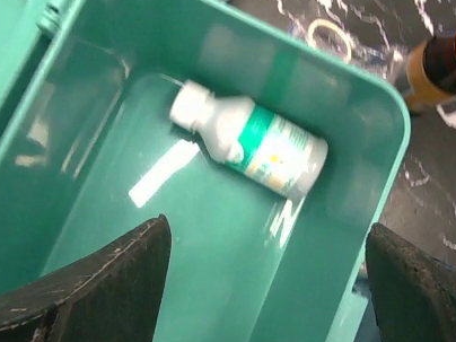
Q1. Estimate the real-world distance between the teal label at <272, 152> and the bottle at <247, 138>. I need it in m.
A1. 0.018 meters

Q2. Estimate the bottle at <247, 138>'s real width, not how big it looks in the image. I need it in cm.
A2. 4.2 centimeters

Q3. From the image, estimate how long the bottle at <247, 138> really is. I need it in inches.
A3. 3.9 inches

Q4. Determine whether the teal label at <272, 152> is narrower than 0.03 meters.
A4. nope

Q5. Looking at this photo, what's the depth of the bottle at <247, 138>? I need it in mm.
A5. 268 millimeters

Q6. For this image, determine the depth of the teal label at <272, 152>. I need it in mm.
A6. 271 millimeters

